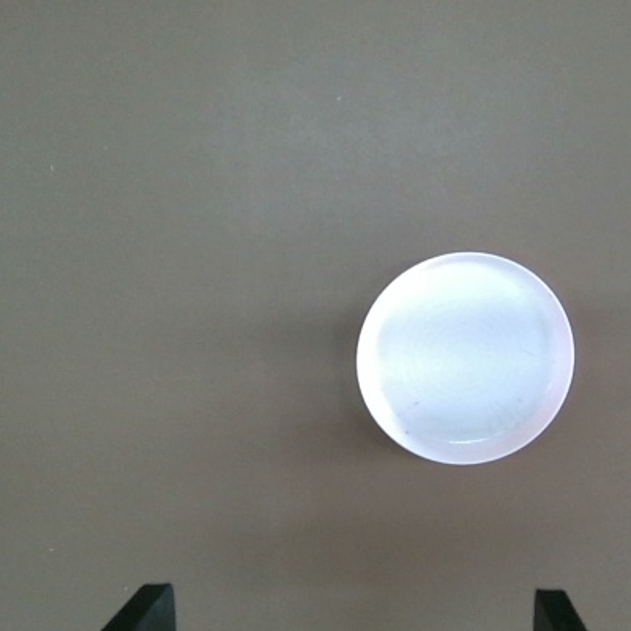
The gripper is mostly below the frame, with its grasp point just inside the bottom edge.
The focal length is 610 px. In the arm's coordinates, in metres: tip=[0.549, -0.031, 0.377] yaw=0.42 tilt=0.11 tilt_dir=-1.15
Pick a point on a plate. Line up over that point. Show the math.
Plate: at (467, 343)
Spot straight below the gripper: (382, 351)
Gap right in the picture: about 0.074 m
Gap up in the picture: about 0.006 m
Picture right, in the arm's axes = (cos(yaw), sin(yaw)) = (cos(0.42), sin(0.42)) = (0.913, 0.408)
Picture up, in the arm's axes = (-sin(yaw), cos(yaw)) = (-0.408, 0.913)
Move = gap right * picture right + gap up * picture up = 0.074 * (0.913, 0.408) + 0.006 * (-0.408, 0.913) = (0.065, 0.036) m
Goal = tip + move = (0.549, -0.031) + (0.065, 0.036) = (0.614, 0.005) m
Length of the move = sqrt(0.065^2 + 0.036^2) = 0.074 m
Lined up already (within 0.02 m)? 0.074 >= 0.02, so no
